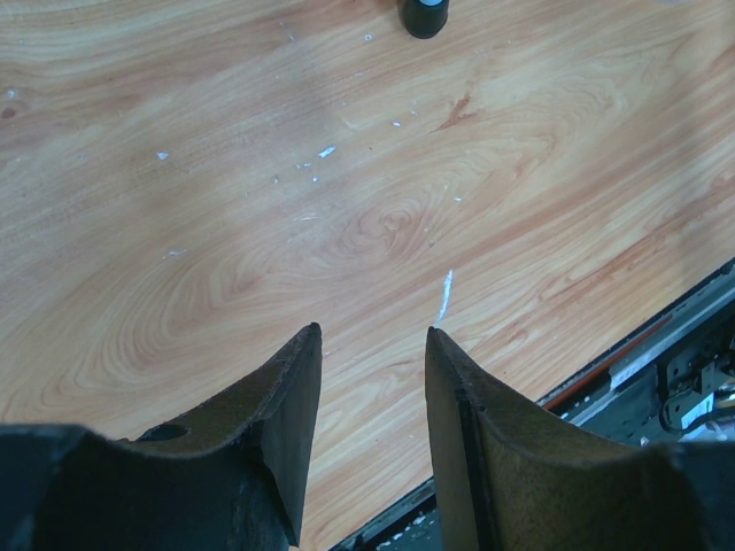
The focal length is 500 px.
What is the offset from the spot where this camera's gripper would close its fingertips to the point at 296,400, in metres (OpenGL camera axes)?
(-0.015, -0.006, 0.050)

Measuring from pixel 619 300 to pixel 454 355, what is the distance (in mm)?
284

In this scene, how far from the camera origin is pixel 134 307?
0.21 meters

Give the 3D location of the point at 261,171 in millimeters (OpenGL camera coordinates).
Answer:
(-46, 45, -218)

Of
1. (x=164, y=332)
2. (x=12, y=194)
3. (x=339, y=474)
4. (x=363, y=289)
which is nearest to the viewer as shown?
(x=12, y=194)

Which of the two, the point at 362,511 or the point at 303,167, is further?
the point at 362,511

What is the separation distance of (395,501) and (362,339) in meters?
0.12

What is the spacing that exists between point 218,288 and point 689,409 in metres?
0.42

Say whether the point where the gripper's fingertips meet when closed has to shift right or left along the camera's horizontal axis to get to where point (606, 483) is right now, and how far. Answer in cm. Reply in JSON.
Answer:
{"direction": "right", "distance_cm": 1.9}

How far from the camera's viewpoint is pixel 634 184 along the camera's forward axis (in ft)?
1.07

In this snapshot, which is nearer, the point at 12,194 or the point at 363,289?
the point at 12,194

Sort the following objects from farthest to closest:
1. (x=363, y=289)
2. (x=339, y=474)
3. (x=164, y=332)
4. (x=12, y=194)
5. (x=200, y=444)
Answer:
(x=339, y=474) > (x=363, y=289) > (x=164, y=332) > (x=12, y=194) > (x=200, y=444)

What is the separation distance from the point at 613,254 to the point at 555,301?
0.190 feet

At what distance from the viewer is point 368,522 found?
30.1 cm

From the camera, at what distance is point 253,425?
0.08m

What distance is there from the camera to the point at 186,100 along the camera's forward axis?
0.20 meters

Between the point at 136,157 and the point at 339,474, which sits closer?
the point at 136,157

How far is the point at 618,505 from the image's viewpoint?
0.04 m

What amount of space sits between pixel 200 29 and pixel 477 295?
0.20 metres

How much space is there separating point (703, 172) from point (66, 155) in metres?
0.40

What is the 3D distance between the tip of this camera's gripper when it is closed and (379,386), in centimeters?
13.5

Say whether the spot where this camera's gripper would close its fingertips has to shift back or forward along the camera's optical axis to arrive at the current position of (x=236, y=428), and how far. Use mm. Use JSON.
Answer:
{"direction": "back", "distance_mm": 74}

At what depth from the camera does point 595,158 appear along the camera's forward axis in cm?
30.5

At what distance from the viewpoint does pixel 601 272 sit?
33.5 centimetres

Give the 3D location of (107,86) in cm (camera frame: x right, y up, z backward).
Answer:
(-9.6, 7.0, -18.5)

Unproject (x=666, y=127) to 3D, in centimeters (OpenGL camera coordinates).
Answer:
(20.0, 9.9, -32.7)

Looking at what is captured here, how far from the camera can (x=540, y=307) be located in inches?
12.48
